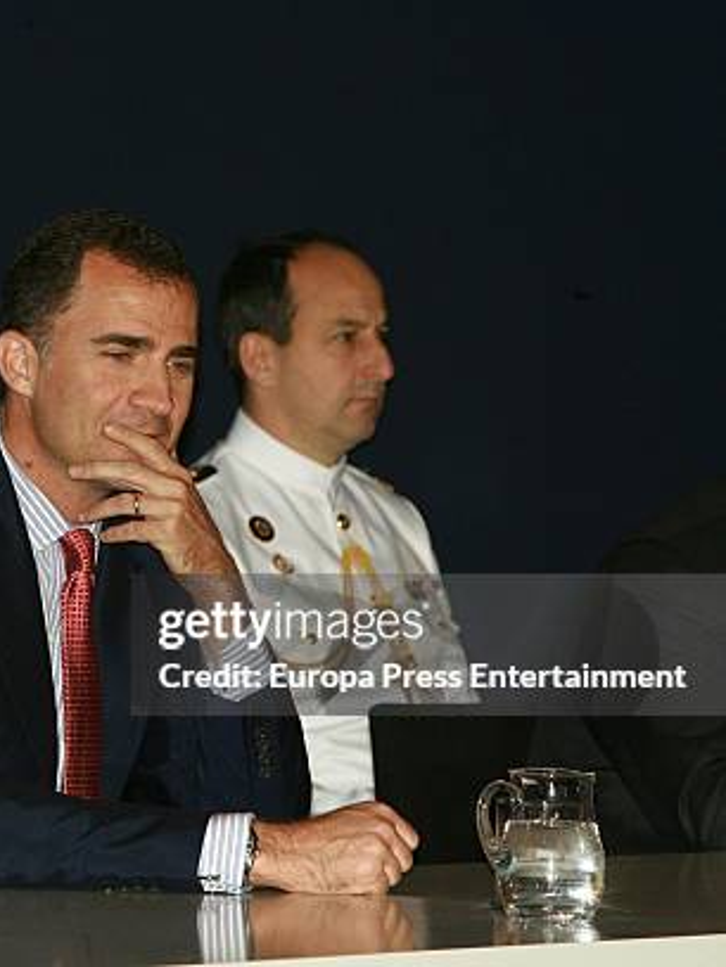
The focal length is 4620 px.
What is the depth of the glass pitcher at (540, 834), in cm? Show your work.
Edges: (540, 767), (540, 919)
True span ≈ 15.3 cm
Apparent span = 919 − 767 = 152 px
Distance from the camera = focal length × true span ÷ apparent span = 4620 × 15.3 ÷ 152 = 465.0 cm
